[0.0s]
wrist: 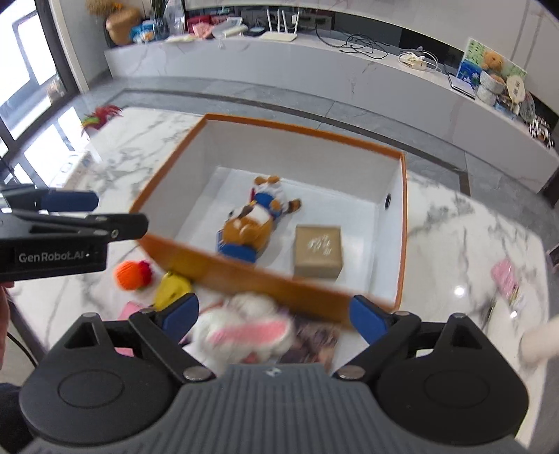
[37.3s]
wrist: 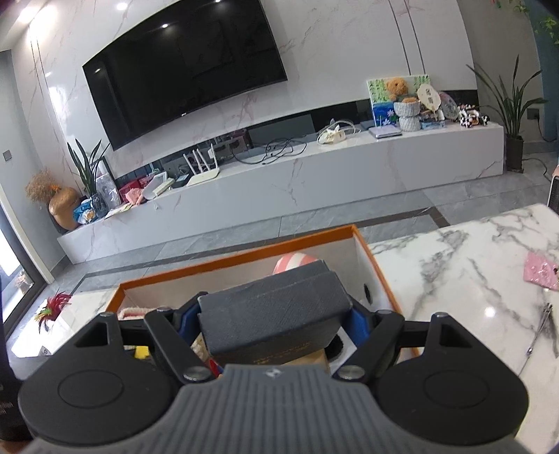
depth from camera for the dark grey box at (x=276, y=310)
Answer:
103 millimeters
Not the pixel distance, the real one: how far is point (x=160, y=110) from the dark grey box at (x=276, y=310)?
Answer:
1626 millimeters
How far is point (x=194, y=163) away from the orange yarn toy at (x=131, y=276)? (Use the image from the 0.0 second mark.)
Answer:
188 millimeters
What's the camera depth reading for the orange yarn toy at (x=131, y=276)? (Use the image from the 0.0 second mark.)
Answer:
301 millimeters
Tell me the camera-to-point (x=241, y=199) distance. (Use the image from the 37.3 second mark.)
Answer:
1440 millimeters
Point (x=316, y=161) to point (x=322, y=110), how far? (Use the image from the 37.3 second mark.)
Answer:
366 millimeters
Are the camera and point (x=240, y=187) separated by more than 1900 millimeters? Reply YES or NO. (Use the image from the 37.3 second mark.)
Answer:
NO
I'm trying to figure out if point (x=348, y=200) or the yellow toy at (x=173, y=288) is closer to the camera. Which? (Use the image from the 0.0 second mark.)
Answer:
the yellow toy at (x=173, y=288)
